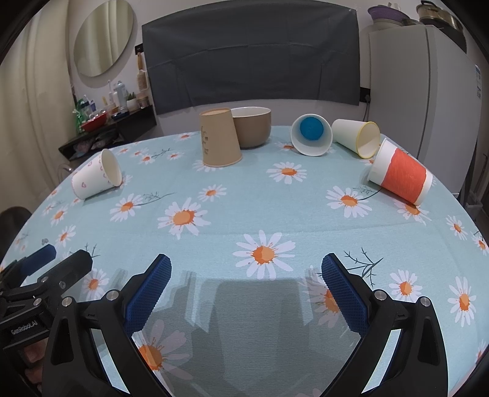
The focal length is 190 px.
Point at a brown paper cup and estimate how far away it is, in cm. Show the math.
Pixel: (221, 151)
Edges: (201, 141), (236, 134)
Size in the image = √((236 − 201)² + (141 − 134)²) = 36 px
Physical size ≈ 5.6 cm
Distance = focal length × physical size ÷ size in the image = 190 × 5.6 ÷ 36 = 29.6 cm
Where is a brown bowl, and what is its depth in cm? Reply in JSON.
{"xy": [252, 120], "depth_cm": 29.9}
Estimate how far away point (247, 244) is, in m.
0.173
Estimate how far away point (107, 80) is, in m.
0.747
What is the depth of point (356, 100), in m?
0.782
